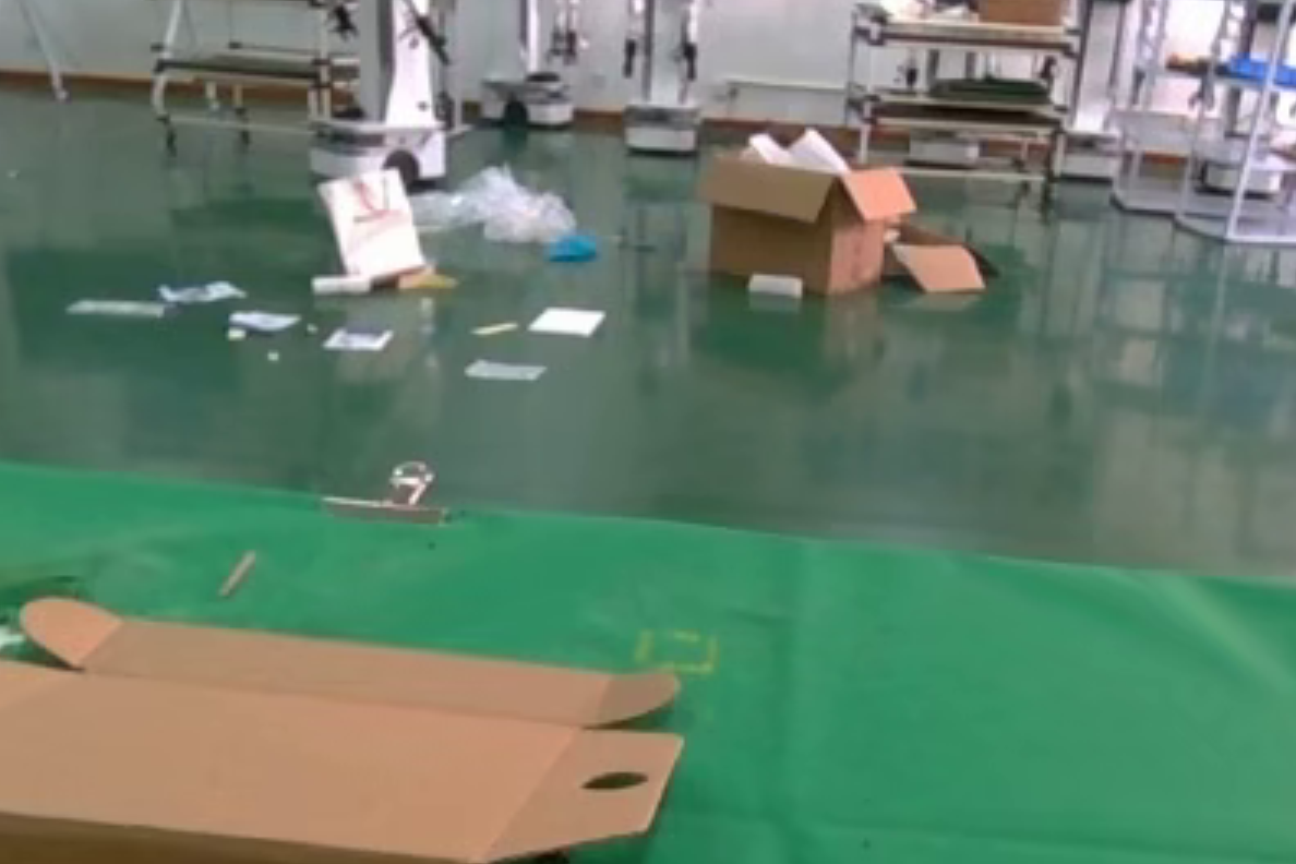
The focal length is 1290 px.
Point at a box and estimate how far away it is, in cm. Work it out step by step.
Location: (810, 227)
Endpoints: (711, 217), (883, 235)
Apparent size = √((883 - 711)² + (235 - 217)²) = 173 px
Actual size ≈ 56.5 cm
Distance = focal length × actual size / apparent size = 1290 × 56.5 / 173 = 421.3 cm
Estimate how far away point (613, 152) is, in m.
5.707
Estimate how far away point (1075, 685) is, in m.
0.624
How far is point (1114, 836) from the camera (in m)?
0.517
